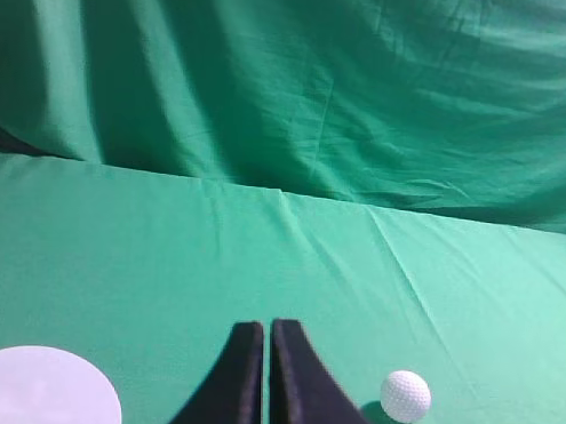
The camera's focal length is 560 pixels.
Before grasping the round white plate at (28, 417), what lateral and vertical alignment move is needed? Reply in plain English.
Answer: Approximately 157 millimeters left and 187 millimeters down.
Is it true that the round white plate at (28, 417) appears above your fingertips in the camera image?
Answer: No.
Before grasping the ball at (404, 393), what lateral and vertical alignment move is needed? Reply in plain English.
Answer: Approximately 105 millimeters right and 210 millimeters down.
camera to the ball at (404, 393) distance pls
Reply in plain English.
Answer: About 431 millimeters from the camera.
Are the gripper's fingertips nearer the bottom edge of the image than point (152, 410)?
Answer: No.
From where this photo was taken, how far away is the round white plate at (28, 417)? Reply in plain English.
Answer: Somewhere near 374 millimeters.
